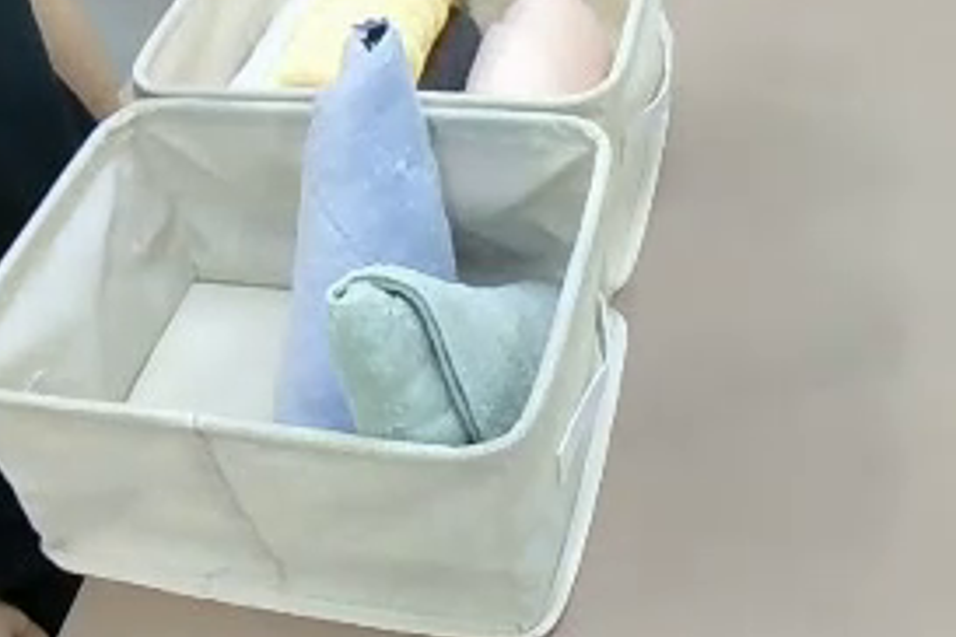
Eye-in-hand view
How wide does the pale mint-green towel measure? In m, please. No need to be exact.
Roughly 0.07 meters
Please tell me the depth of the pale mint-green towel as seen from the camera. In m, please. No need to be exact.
Roughly 0.49 meters
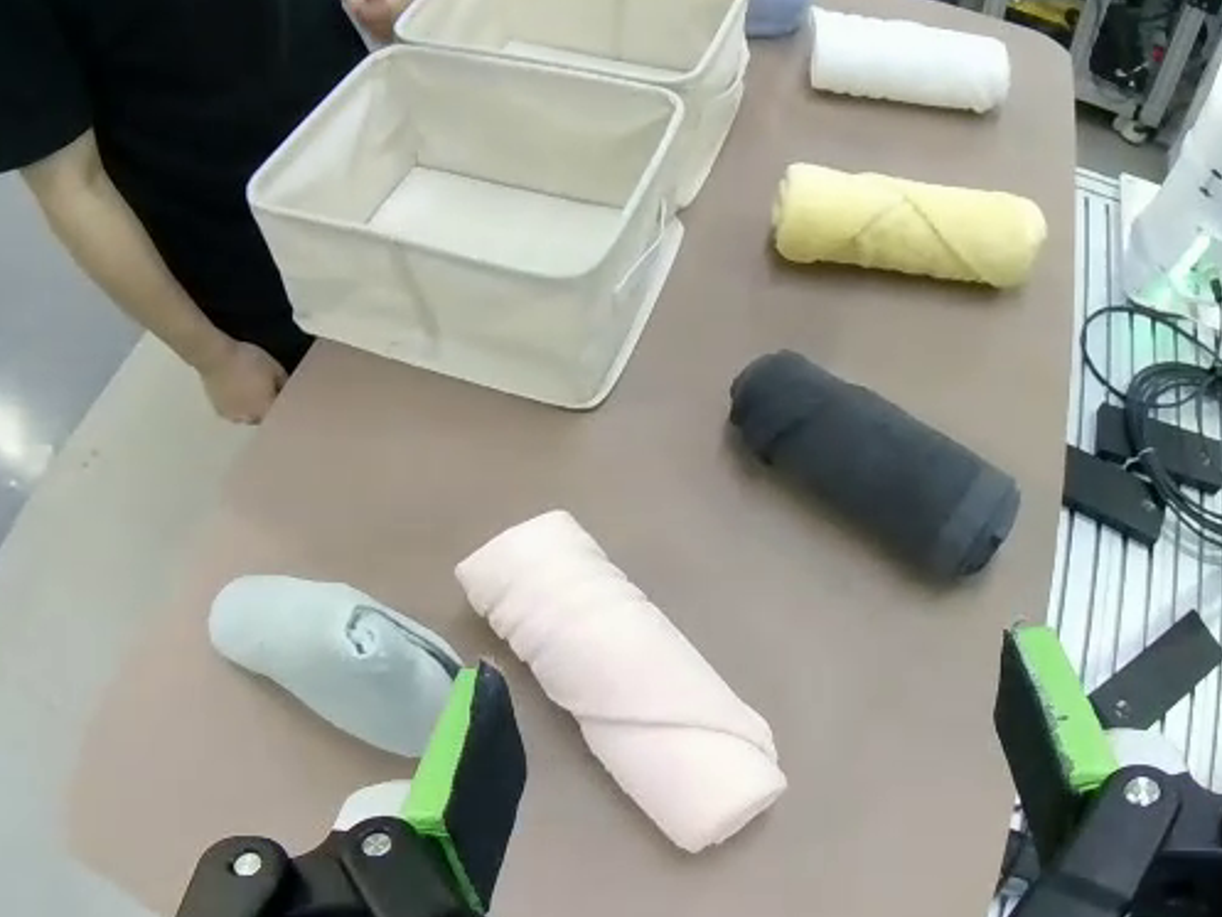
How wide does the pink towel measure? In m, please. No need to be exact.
Roughly 0.08 meters
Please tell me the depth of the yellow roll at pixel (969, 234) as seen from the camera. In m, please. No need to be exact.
Roughly 0.69 meters
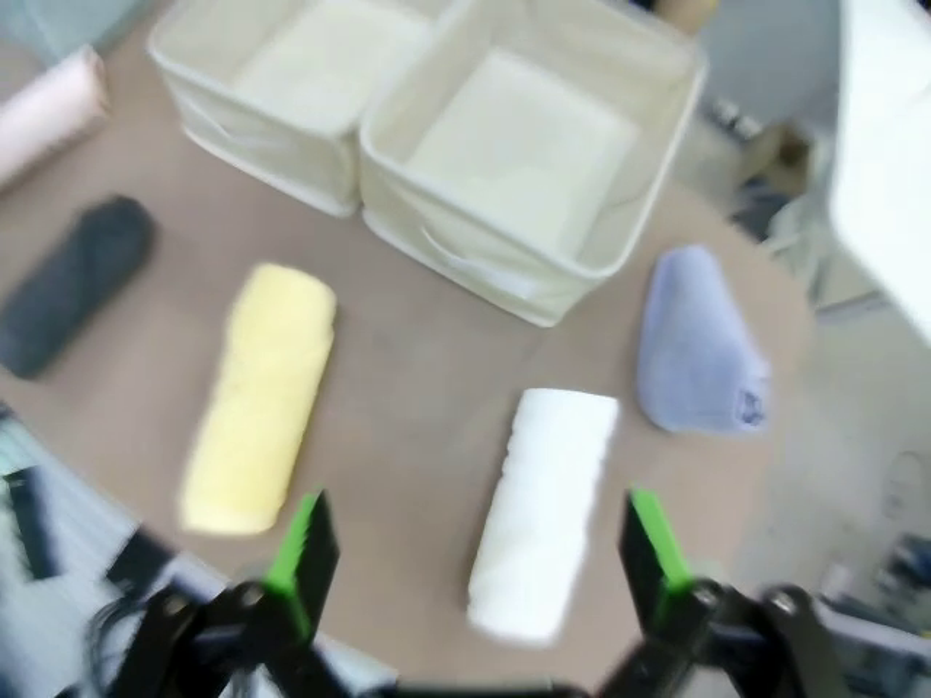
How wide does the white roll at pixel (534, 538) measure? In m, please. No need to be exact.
Roughly 0.08 meters
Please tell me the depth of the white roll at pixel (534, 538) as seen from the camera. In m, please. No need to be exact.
Roughly 0.41 meters
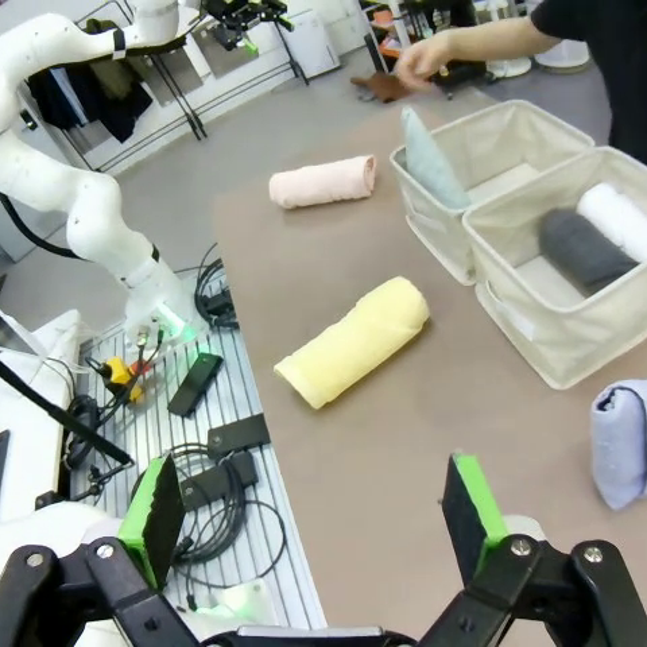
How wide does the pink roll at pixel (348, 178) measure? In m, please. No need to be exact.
Roughly 0.08 meters
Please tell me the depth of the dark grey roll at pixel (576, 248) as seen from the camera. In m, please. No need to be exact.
Roughly 0.58 meters
